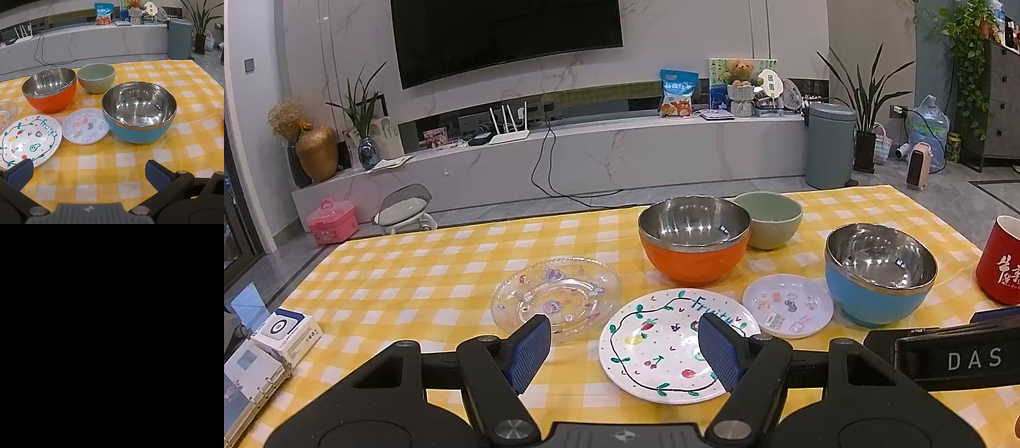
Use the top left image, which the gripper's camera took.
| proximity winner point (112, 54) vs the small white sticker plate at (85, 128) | The small white sticker plate at (85, 128) |
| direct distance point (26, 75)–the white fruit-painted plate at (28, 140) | 142 centimeters |
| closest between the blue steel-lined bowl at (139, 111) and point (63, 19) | The blue steel-lined bowl at (139, 111) |
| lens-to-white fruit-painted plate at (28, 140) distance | 30 centimeters |
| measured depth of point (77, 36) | 149 centimeters |
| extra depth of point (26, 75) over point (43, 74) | 110 centimeters |
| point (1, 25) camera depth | 146 centimeters |
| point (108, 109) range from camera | 29 centimeters |
